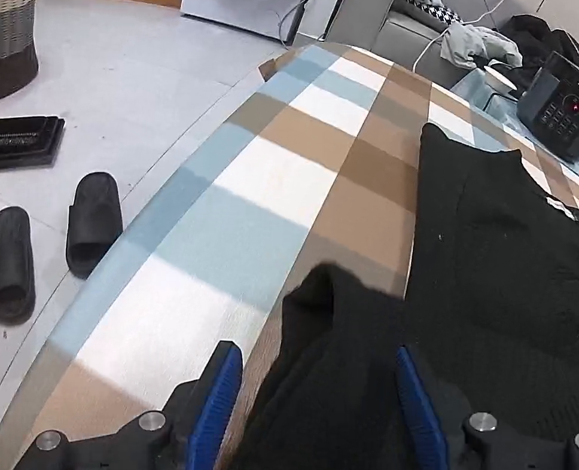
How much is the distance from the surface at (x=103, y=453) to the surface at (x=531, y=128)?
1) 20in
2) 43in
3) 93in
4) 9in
2)
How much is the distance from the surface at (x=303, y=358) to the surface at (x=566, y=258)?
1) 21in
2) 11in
2)
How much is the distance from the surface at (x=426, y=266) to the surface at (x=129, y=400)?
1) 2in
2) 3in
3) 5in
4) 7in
4)
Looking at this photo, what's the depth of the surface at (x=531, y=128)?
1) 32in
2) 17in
1)
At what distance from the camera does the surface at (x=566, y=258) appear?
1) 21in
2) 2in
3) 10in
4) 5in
3)
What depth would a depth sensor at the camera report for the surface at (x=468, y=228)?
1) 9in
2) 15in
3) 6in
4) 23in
1)
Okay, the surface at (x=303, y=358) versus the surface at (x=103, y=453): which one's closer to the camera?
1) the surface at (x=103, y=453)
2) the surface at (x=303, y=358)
1)
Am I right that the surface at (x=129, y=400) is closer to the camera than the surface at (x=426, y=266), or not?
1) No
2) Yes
2)
